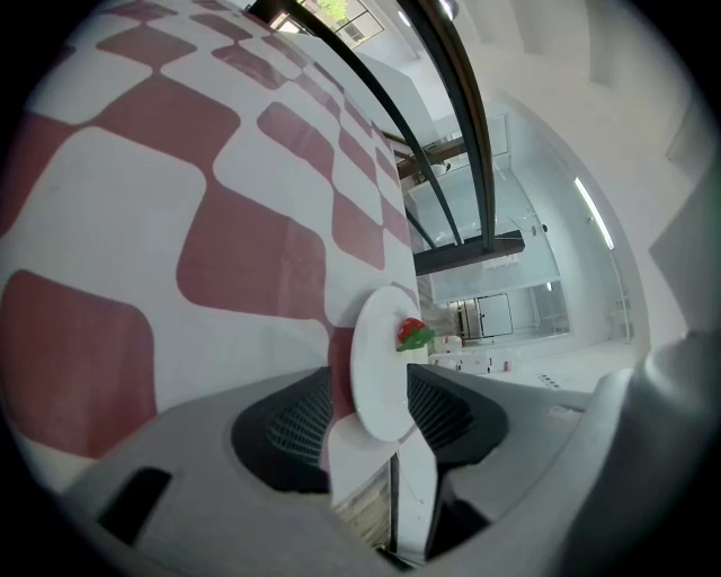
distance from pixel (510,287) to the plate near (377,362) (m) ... 3.684
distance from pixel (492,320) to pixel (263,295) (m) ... 4.519
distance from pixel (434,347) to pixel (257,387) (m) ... 3.222
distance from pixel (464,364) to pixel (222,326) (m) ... 2.916
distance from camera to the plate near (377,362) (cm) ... 15.0
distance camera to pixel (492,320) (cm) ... 334.7
